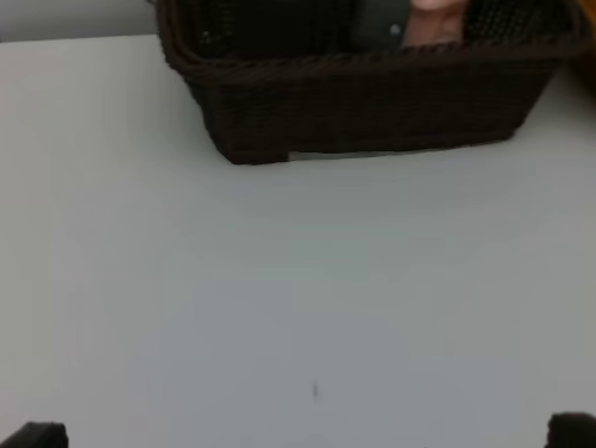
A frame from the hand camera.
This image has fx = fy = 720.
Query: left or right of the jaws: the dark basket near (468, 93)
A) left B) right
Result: B
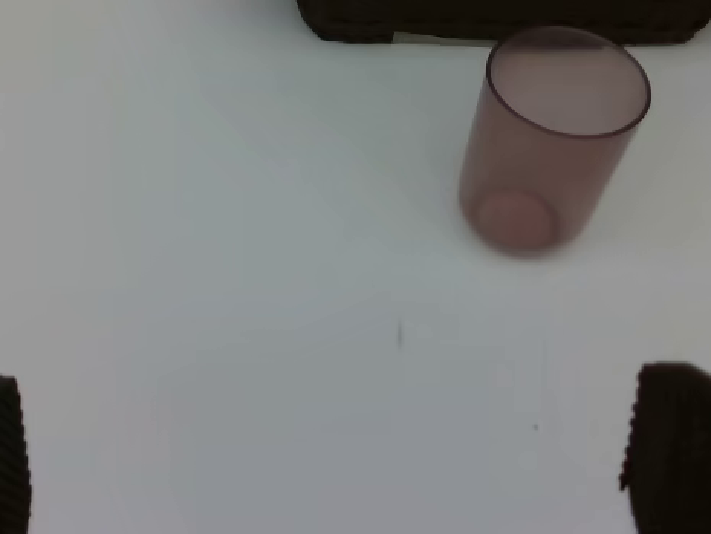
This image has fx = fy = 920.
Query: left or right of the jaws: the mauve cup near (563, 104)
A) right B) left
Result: A
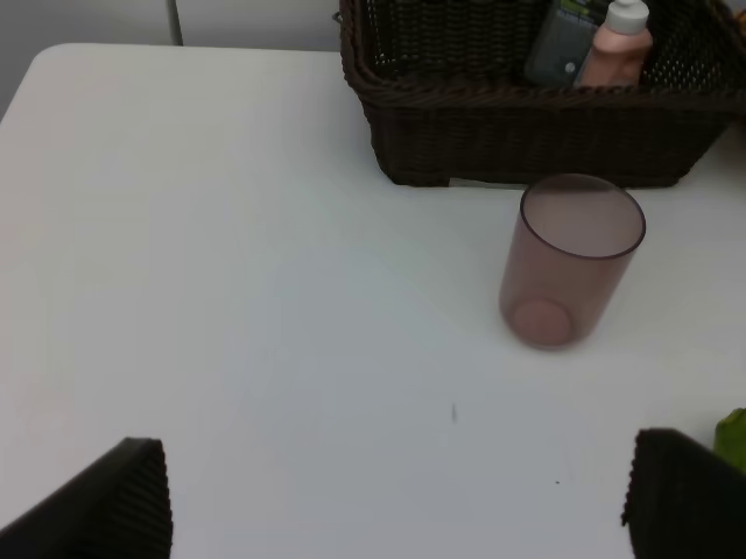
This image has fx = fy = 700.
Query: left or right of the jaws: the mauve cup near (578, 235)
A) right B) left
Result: A
